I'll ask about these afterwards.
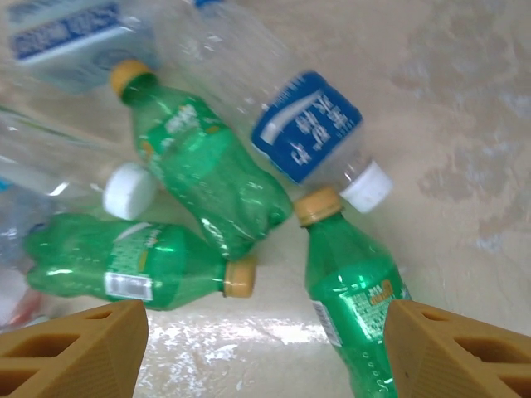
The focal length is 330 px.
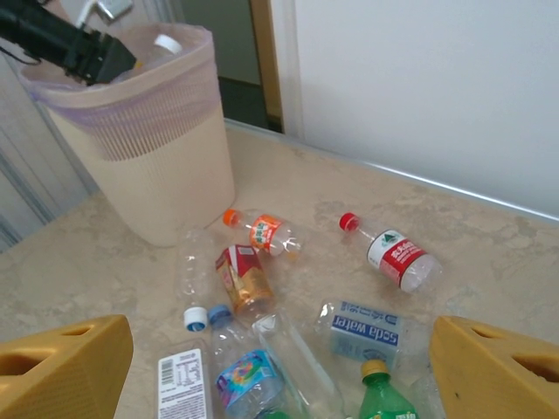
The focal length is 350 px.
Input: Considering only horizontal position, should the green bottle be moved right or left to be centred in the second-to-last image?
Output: right
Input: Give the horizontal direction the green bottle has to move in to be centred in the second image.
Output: left
